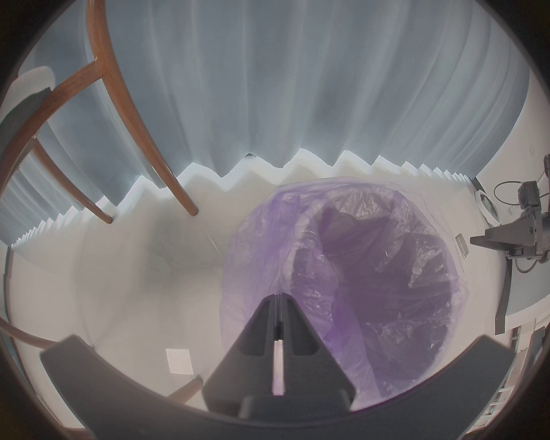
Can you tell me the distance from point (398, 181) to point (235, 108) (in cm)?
73.4

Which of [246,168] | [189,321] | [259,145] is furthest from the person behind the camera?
[246,168]

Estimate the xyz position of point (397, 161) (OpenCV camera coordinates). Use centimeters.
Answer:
(59.1, -28.2, 55.6)

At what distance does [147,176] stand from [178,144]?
155 mm

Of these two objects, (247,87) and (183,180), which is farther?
(183,180)

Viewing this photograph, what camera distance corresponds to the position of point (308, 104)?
360 mm

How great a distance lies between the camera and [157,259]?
1.102ft

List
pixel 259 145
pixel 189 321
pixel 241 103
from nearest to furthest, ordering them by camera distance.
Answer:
pixel 189 321 < pixel 241 103 < pixel 259 145

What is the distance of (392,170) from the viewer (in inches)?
23.63

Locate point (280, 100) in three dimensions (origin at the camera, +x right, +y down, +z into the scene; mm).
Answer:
(15, -275, 284)

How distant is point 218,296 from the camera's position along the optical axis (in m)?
0.306

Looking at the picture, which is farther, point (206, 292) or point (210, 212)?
point (210, 212)

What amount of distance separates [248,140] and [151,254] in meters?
0.459

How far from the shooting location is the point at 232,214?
41.9cm

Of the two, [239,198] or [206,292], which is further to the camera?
[239,198]

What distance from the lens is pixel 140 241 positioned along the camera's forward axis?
355 mm

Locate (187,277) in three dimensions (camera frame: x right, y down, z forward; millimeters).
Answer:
(-214, 143, 321)

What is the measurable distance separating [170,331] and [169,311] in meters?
0.047

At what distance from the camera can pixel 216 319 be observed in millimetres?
280

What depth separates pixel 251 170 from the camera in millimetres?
515

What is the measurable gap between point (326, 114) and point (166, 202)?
0.583 metres

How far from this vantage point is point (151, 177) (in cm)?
38.1

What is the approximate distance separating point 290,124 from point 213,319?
50.1 cm
